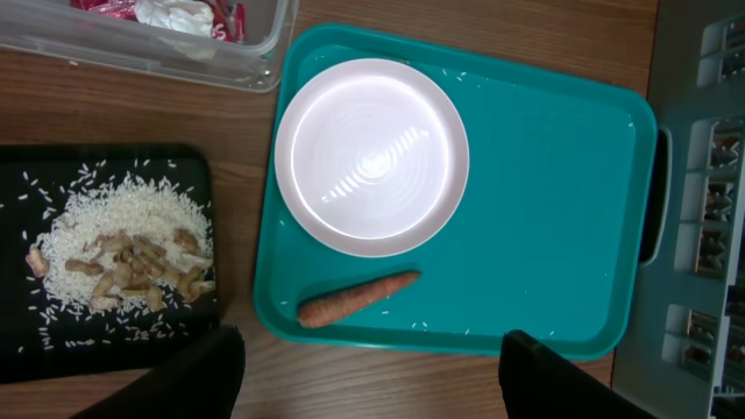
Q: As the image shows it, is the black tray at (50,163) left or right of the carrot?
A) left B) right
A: A
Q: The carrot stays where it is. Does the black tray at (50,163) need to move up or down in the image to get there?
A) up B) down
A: B
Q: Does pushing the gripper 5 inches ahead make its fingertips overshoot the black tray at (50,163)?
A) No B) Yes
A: A
